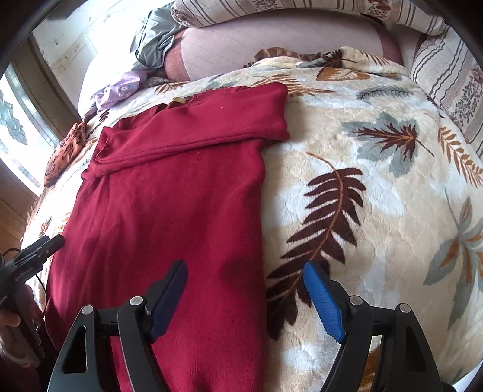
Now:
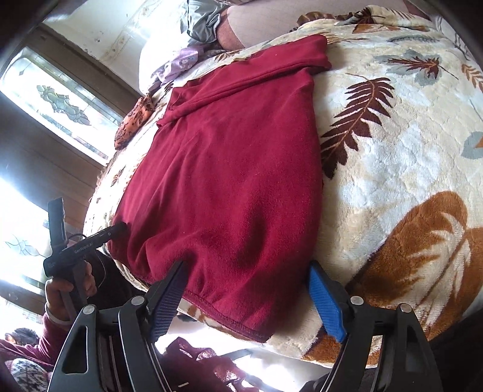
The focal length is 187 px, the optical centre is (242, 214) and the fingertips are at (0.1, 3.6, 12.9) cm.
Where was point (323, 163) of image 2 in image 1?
[268, 320]
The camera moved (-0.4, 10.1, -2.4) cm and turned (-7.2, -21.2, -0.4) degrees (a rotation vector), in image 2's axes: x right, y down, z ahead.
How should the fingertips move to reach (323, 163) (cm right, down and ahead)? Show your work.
Match in image 1: (268, 320)
Lens distortion: too large to triangulate
Estimated depth ~ 13.3 cm
Right of the camera ~ 6.4 cm
Down from the camera ~ -4.0 cm
Offset = (right, down, depth) - fingertips = (6.4, -4.0, 13.3) - (0.1, 3.6, 12.9) = (6.3, -7.6, 0.4) cm
Would the fingertips close on that exact spot? no
